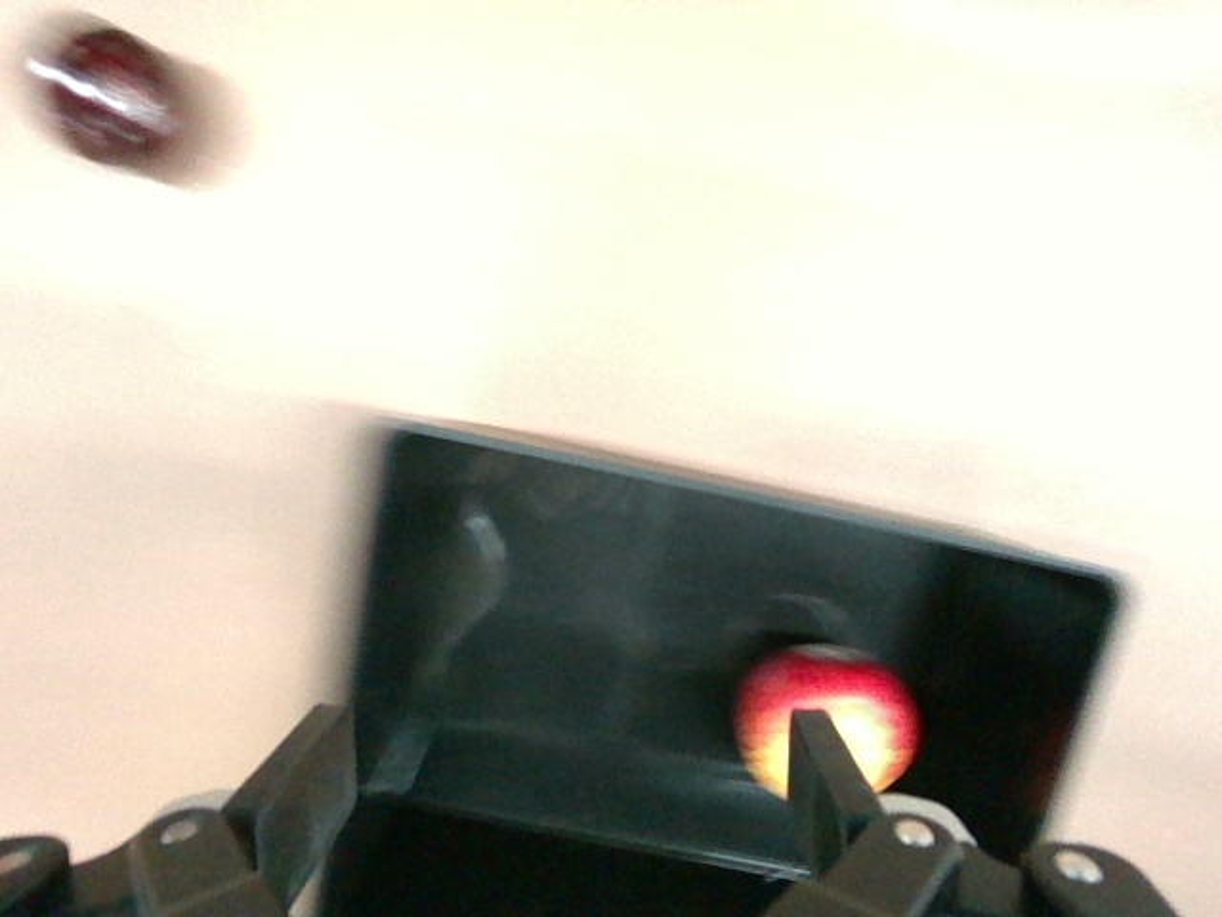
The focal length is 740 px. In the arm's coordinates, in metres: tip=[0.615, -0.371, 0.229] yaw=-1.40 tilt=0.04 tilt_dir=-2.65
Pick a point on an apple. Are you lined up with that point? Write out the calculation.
Apple: pixel (821, 677)
Going straight down, the gripper lands at: (592, 528)
Gap right in the picture ≈ 0.108 m
Gap up in the picture ≈ -0.062 m
Picture right, in the arm's axes = (cos(yaw), sin(yaw)) = (cos(-1.40), sin(-1.40)) = (0.170, -0.985)
Picture up, in the arm's axes = (-sin(yaw), cos(yaw)) = (0.985, 0.170)
Move = gap right × picture right + gap up × picture up = 0.108 × (0.170, -0.985) + (-0.062) × (0.985, 0.170) = (-0.043, -0.117) m
New position = tip + move = (0.615, -0.371) + (-0.043, -0.117) = (0.572, -0.488) m
Distance to move = √((-0.043)² + (-0.117)²) = 0.125 m
Lined up (within 0.02 m)? 0.125 ≥ 0.02, so no
